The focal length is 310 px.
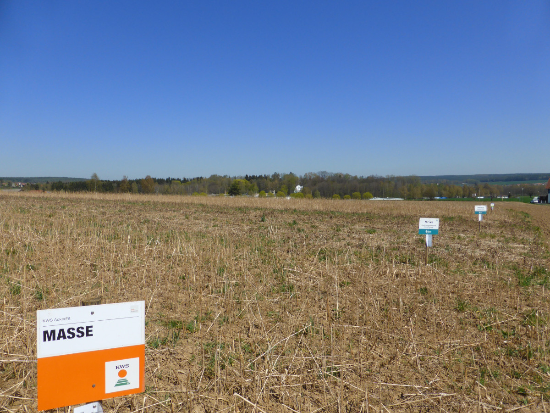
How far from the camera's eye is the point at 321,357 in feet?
11.4

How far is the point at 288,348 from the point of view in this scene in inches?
146

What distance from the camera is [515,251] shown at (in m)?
10.3

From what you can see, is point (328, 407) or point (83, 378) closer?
point (83, 378)

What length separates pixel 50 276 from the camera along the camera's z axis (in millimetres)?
5383

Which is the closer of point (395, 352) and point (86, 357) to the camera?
point (86, 357)

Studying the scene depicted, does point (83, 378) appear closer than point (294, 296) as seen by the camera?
Yes

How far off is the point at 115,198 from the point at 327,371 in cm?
3533

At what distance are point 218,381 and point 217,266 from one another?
10.4ft

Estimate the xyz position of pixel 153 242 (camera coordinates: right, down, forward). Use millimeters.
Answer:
(-3395, 1004, 8648)

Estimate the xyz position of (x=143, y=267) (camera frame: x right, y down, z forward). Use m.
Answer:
(-2.68, 1.24, 6.33)

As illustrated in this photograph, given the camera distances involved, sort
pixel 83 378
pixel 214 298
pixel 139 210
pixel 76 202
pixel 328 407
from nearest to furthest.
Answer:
1. pixel 83 378
2. pixel 328 407
3. pixel 214 298
4. pixel 139 210
5. pixel 76 202

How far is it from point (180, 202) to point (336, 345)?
2829 centimetres

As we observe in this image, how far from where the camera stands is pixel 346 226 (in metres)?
15.2

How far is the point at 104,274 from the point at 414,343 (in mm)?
5283

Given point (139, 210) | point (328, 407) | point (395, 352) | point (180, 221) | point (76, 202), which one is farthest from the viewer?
point (76, 202)

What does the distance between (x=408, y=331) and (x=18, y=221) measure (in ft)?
41.2

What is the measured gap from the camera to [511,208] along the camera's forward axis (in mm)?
40469

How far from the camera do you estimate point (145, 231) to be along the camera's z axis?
33.7 feet

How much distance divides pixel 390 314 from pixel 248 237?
6290 millimetres

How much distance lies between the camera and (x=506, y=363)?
3531mm

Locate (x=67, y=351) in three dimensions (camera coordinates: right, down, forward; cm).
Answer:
(-111, 77, 166)

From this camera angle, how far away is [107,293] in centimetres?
496
